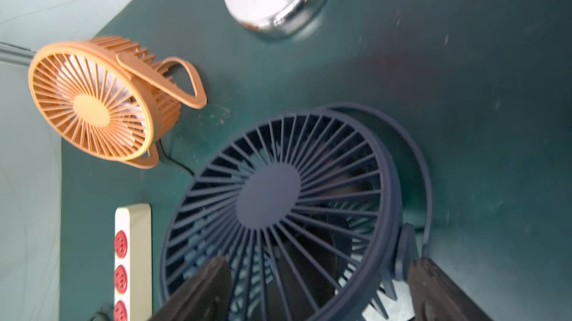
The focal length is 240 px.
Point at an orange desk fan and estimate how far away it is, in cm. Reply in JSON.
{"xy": [105, 96], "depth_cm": 25.2}
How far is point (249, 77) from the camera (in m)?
0.273
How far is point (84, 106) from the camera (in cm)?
25.7
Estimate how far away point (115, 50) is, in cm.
24.9
